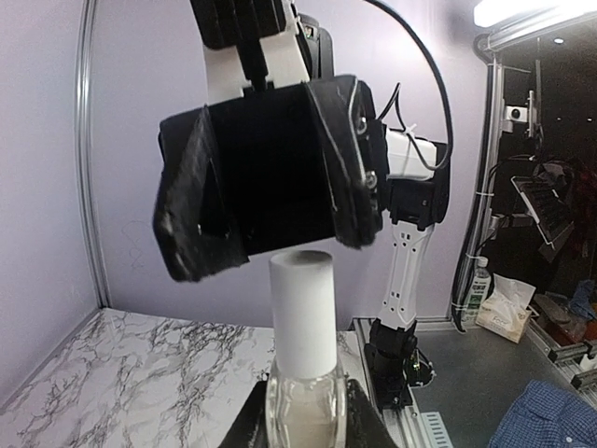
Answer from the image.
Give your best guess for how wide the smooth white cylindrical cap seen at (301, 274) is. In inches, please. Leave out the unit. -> 0.6
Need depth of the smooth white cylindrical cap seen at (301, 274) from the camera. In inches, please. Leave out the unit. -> 2.8
